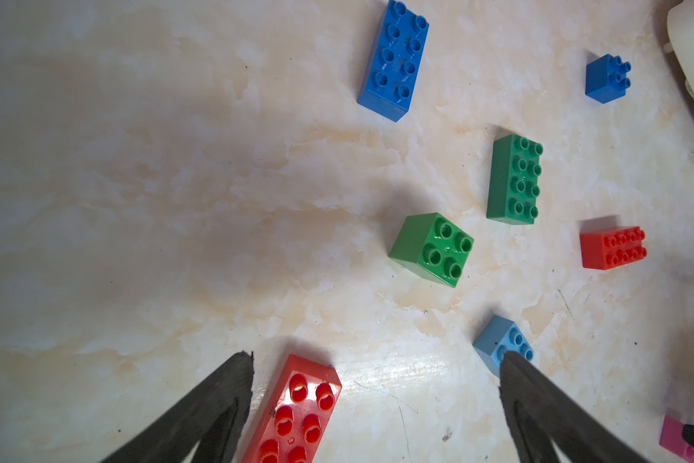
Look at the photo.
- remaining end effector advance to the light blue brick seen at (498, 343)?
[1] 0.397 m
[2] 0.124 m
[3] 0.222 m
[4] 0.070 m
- 4
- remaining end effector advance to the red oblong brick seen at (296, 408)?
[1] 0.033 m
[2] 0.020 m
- 2
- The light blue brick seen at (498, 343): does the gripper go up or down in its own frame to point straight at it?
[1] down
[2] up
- 1
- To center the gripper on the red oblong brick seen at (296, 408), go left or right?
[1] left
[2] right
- 1
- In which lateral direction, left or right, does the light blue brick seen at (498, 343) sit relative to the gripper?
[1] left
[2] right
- 2
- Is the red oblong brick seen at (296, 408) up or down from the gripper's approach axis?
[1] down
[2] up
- 1
